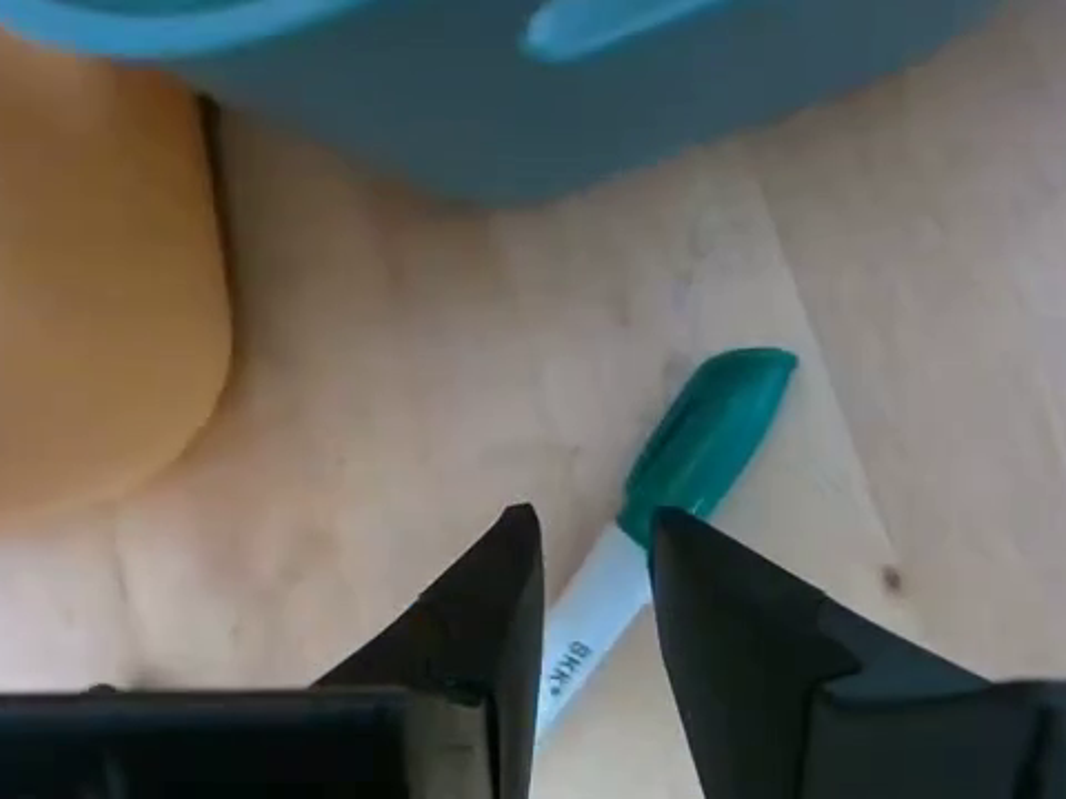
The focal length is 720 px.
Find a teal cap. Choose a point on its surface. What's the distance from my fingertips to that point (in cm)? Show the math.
Where the fingertips would meet: pixel (587, 532), depth ~ 11.0 cm
Teal cap: pixel (709, 433), depth ~ 11.9 cm
Forward = object depth - fingertip depth = 11.9 - 11.0 = 0.9 cm
Right of the fingertips ~ 2.1 cm
Down from the fingertips ~ -1.5 cm
Distance = sqrt(forward**2 + right**2 + down**2) = sqrt(0.9**2 + 2.1**2 + (-1.5)**2) = 2.7 cm
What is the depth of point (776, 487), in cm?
12.0
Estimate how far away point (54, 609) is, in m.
0.150
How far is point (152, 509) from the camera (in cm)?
14.6
